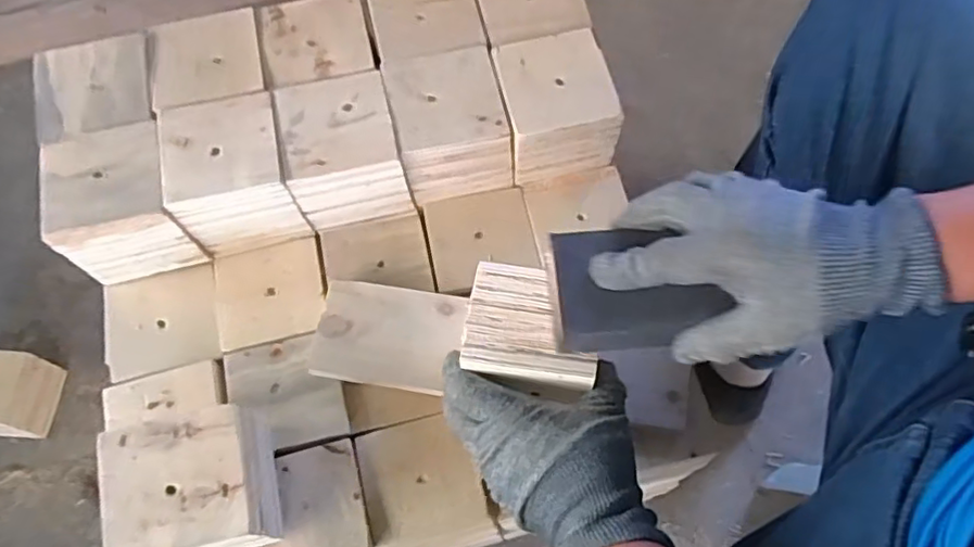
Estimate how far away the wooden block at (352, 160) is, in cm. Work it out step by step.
Opposite edges: (327, 79), (356, 223)
True span ≈ 12.6 cm
Apparent span = sqrt((356 - 327)^2 + (223 - 79)^2) = 147 px
Focal length ≈ 650 px
Depth = focal length * true span / apparent span = 650 * 12.6 / 147 = 55.7 cm
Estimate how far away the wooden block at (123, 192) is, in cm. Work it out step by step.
Opposite edges: (41, 147), (208, 260)
True span ≈ 16.5 cm
Apparent span = sqrt((208 - 41)^2 + (260 - 147)^2) = 202 px
Depth = focal length * true span / apparent span = 650 * 16.5 / 202 = 53.1 cm
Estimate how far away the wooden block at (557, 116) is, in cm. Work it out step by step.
Opposite edges: (546, 36), (574, 173)
True span ≈ 12.3 cm
Apparent span = sqrt((574 - 546)^2 + (173 - 36)^2) = 140 px
Depth = focal length * true span / apparent span = 650 * 12.3 / 140 = 57.1 cm
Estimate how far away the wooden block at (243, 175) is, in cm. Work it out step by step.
Opposite edges: (210, 102), (245, 251)
True span ≈ 12.9 cm
Apparent span = sqrt((245 - 210)^2 + (251 - 102)^2) = 153 px
Depth = focal length * true span / apparent span = 650 * 12.9 / 153 = 54.8 cm
